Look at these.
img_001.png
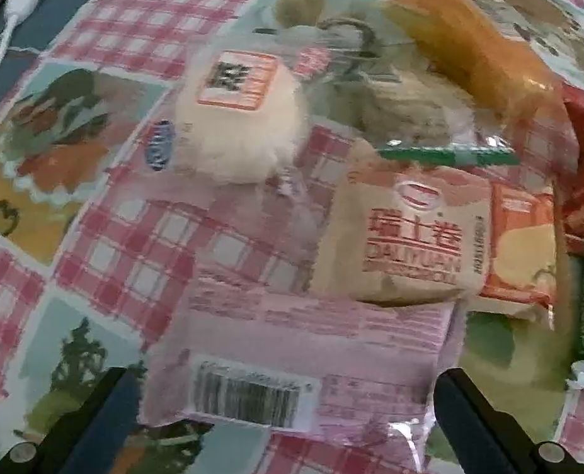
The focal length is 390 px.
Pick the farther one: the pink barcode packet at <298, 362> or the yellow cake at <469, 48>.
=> the yellow cake
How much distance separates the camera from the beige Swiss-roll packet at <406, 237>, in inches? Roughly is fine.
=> 5 in
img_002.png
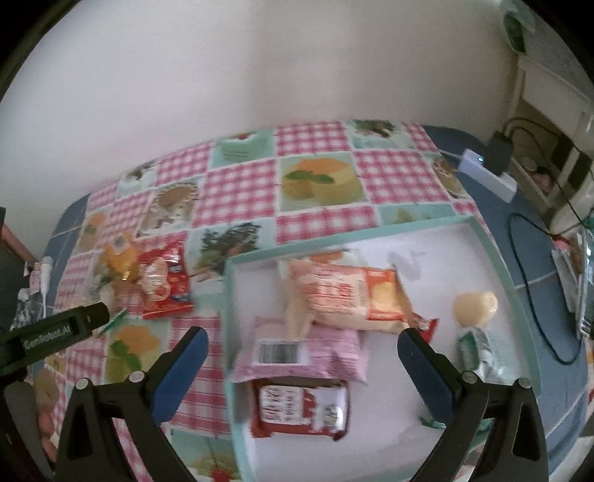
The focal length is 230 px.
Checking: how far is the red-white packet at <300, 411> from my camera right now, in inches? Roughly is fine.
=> 6 in
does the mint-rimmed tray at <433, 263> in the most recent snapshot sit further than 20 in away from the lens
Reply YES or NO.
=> NO
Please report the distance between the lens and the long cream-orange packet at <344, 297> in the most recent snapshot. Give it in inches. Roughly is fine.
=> 6 in
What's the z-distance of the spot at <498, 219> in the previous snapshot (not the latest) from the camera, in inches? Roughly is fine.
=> 5 in
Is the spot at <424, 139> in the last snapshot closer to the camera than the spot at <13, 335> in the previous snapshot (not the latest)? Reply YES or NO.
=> NO
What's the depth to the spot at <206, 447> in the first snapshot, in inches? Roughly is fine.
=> 5 in
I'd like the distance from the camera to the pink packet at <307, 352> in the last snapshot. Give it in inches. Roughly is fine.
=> 6 in
